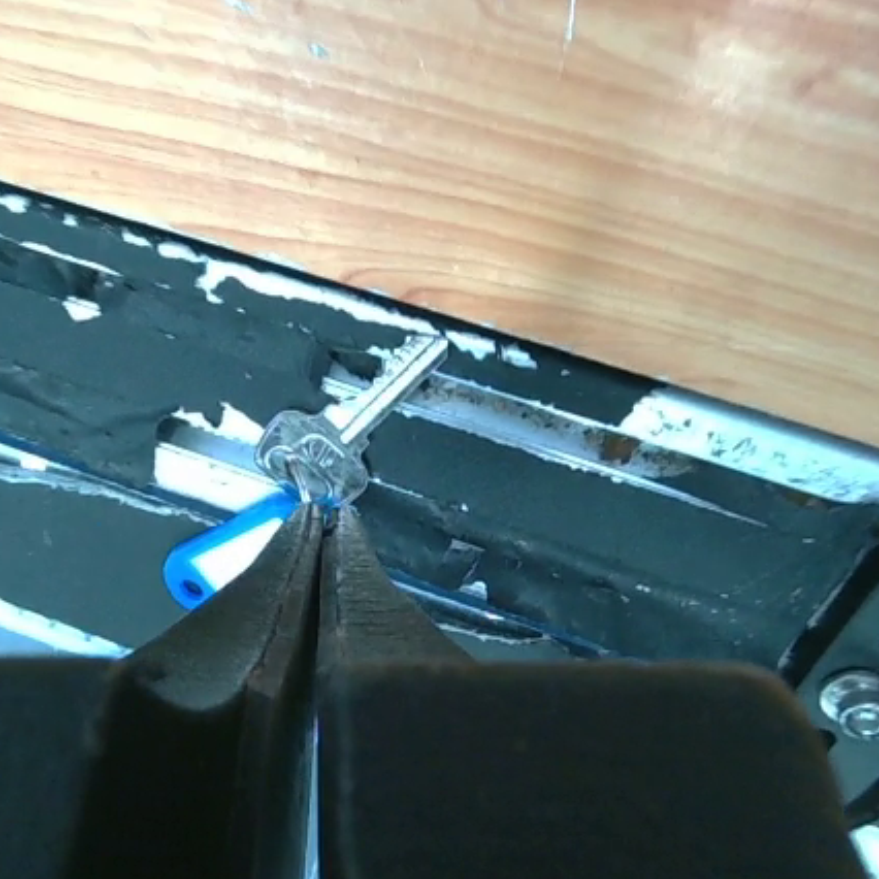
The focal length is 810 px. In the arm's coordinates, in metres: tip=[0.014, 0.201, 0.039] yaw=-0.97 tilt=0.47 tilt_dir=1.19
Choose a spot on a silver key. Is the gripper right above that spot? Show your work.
Silver key: at (308, 452)
Spot straight below the gripper: (351, 478)
Gap right in the picture ≈ -0.008 m
Gap up in the picture ≈ 0.006 m
Picture right, in the arm's axes = (cos(yaw), sin(yaw)) = (cos(-0.97), sin(-0.97)) = (0.565, -0.825)
Picture up, in the arm's axes = (-sin(yaw), cos(yaw)) = (0.825, 0.565)
Move = gap right · picture right + gap up · picture up = -0.008 · (0.565, -0.825) + 0.006 · (0.825, 0.565) = (0.000, 0.010) m
Goal = tip + move = (0.014, 0.201) + (0.000, 0.010) = (0.014, 0.211) m
Length of the move = √(0.000² + 0.010²) = 0.010 m
Lined up (within 0.02 m)? 0.010 < 0.02, so yes
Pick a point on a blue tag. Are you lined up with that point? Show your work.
Blue tag: at (215, 556)
Spot straight below the gripper: (351, 478)
Gap right in the picture ≈ -0.035 m
Gap up in the picture ≈ -0.030 m
Picture right, in the arm's axes = (cos(yaw), sin(yaw)) = (cos(-0.97), sin(-0.97)) = (0.565, -0.825)
Picture up, in the arm's axes = (-sin(yaw), cos(yaw)) = (0.825, 0.565)
Move = gap right · picture right + gap up · picture up = -0.035 · (0.565, -0.825) + (-0.030) · (0.825, 0.565) = (-0.045, 0.012) m
Goal = tip + move = (0.014, 0.201) + (-0.045, 0.012) = (-0.031, 0.213) m
Length of the move = √((-0.045)² + 0.012²) = 0.047 m
Lined up (within 0.02 m)? 0.047 ≥ 0.02, so no
